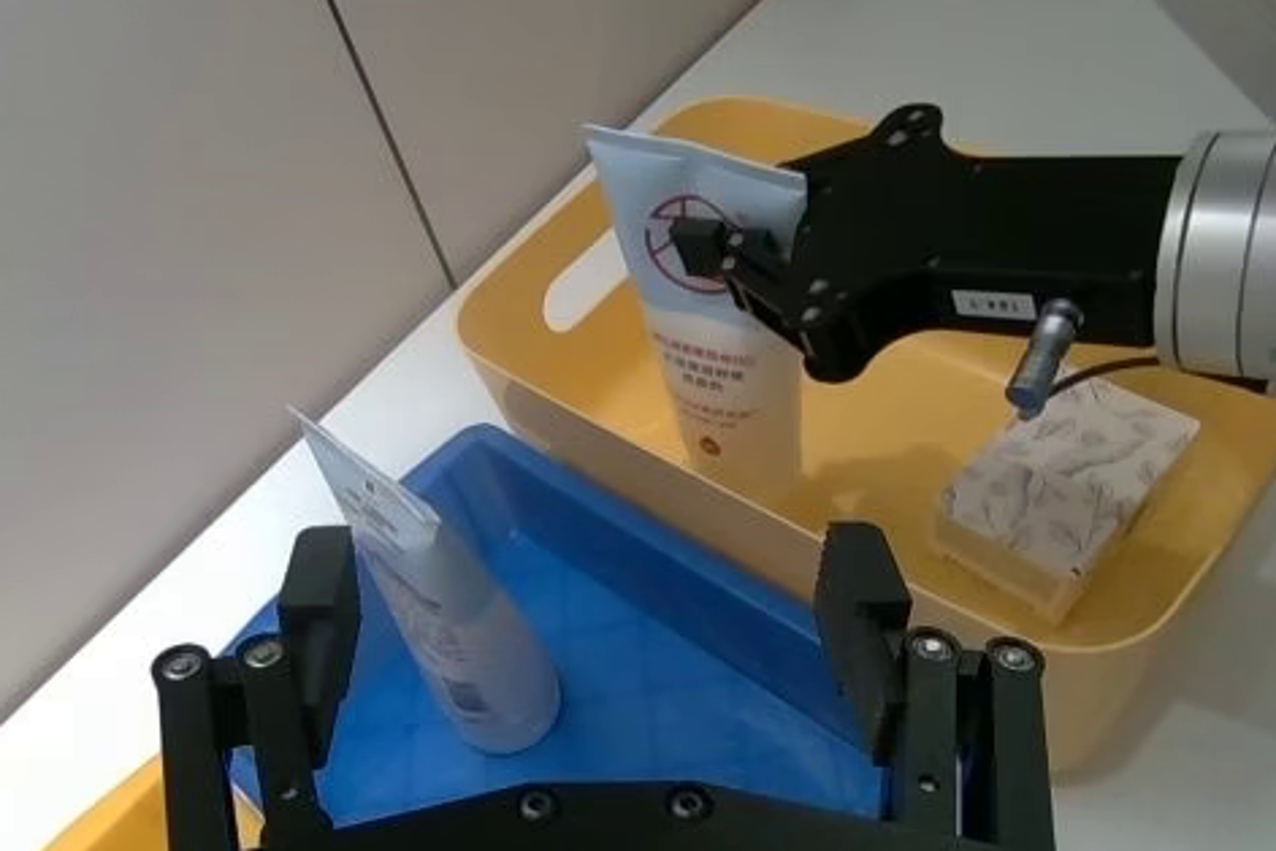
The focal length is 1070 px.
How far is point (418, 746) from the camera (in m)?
0.457
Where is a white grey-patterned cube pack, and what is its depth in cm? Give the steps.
Location: (1066, 497)
Opposite edges: (985, 576), (1124, 392)
Span in the image = √((1124 - 985)² + (576 - 392)²) = 231 px
Physical span ≈ 9.9 cm
Distance = focal length × physical span / span in the image = 1070 × 9.9 / 231 = 45.9 cm
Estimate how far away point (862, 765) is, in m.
0.413
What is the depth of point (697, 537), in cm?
41.6
